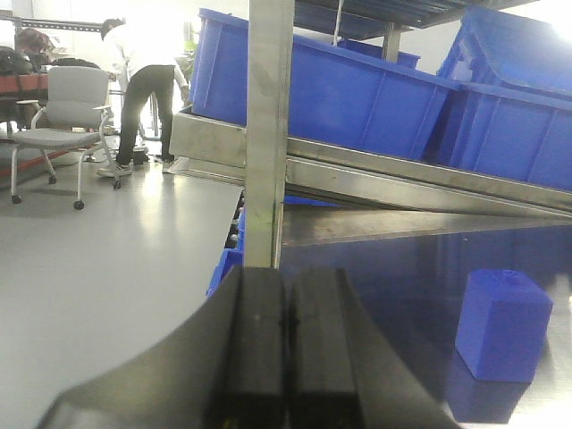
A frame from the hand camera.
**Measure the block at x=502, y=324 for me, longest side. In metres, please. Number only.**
0.08

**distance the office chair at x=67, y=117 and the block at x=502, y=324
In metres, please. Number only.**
2.87

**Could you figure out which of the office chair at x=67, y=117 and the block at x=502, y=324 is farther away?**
office chair

